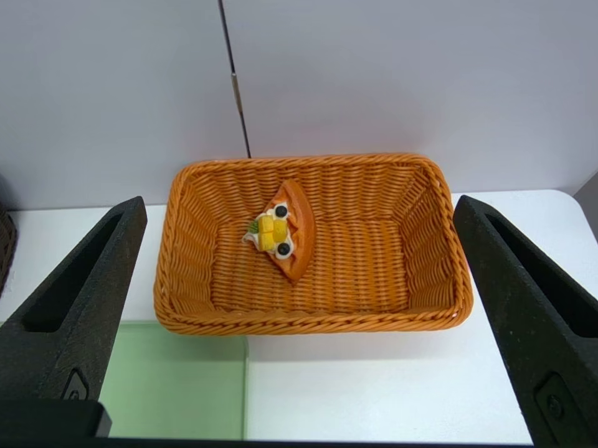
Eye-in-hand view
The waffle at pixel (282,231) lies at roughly 42.1 centimetres from the camera.
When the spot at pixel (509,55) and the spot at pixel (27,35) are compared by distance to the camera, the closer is the spot at pixel (27,35).
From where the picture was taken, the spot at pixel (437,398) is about 41.2 centimetres away.
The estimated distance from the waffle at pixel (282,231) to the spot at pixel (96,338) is 34.4 centimetres.
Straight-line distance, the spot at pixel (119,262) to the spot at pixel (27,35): 33.3 centimetres.
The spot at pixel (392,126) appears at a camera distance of 43.4 centimetres.
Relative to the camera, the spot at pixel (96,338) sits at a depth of 7.9 centimetres.
